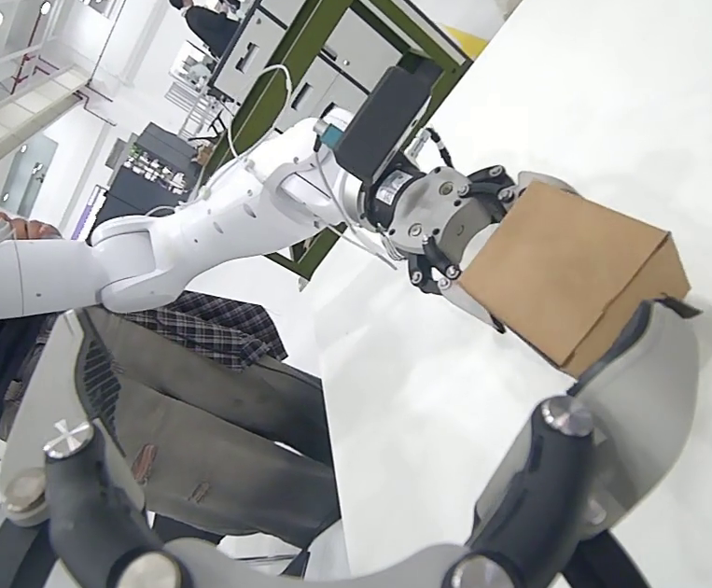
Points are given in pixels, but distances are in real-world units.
distance the spot at pixel 649,423 to the spot at pixel 511,320: 17.7 centimetres
depth at the spot at pixel 649,423: 8.0 centimetres
depth of the spot at pixel 170,51: 477.2 centimetres
the spot at pixel 562,482 distance to camera: 7.2 centimetres
3D distance between the spot at pixel 562,482 and the spot at pixel 698,568: 23.9 centimetres
camera depth of the spot at pixel 511,320: 25.4 centimetres
the spot at pixel 356,272 to the spot at pixel 10,175 straight line: 547.9 centimetres
